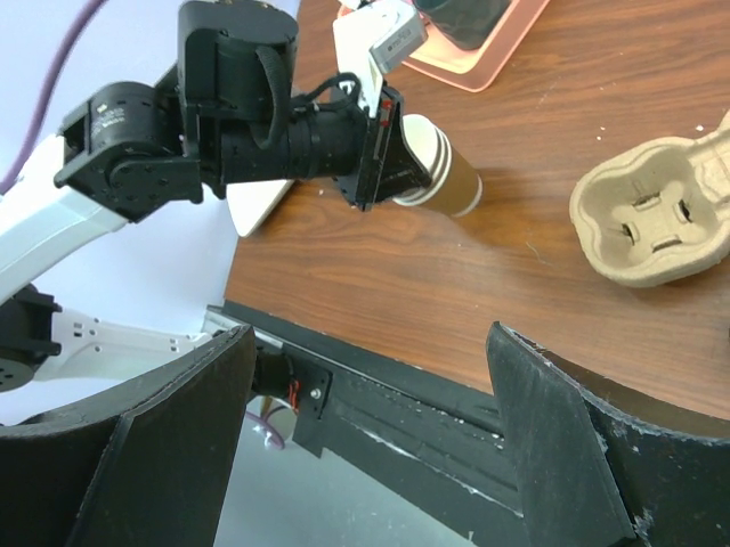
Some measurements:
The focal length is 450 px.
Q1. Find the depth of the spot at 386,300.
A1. 60.0 centimetres.

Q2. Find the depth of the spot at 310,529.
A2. 60.2 centimetres.

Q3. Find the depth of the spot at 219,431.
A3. 11.5 centimetres.

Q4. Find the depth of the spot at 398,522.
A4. 51.5 centimetres.

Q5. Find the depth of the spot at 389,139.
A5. 37.6 centimetres.

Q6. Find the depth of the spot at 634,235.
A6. 38.2 centimetres.

